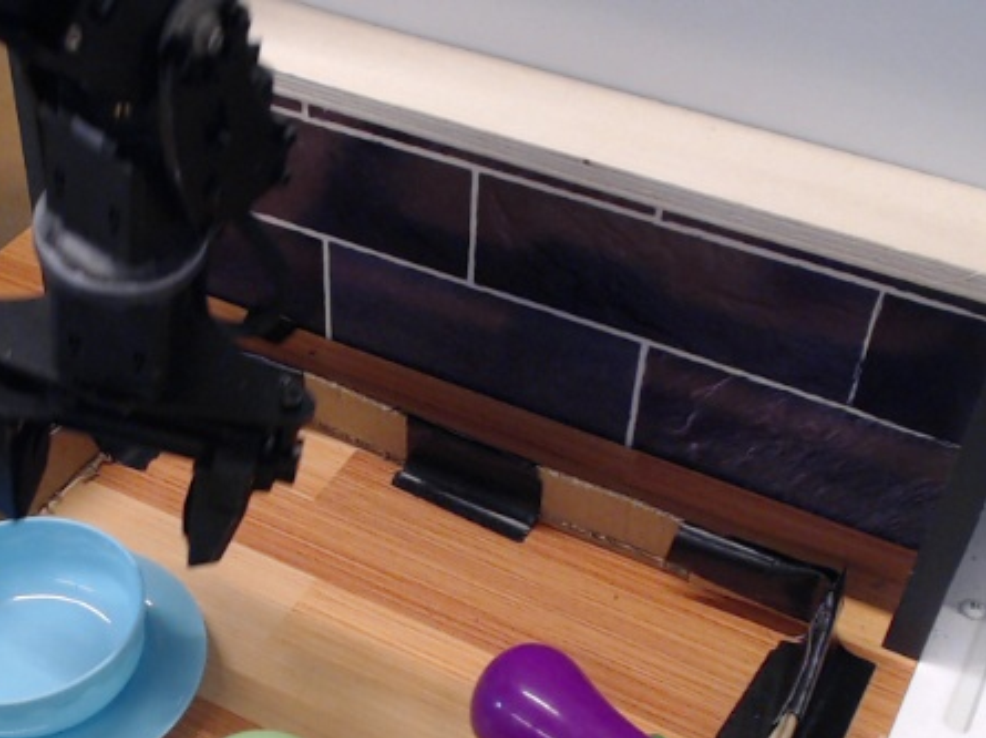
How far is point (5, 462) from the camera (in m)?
0.363
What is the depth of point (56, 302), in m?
0.314
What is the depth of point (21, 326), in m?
0.346
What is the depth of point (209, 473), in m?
0.350
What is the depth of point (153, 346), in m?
0.320
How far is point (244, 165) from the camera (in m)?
0.291
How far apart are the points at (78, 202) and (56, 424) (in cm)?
8.5
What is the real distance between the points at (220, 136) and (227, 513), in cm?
11.4
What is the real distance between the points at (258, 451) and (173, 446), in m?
0.024
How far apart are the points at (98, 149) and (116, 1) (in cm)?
5.0
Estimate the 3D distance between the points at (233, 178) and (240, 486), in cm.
8.9
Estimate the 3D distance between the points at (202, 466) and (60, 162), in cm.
9.3
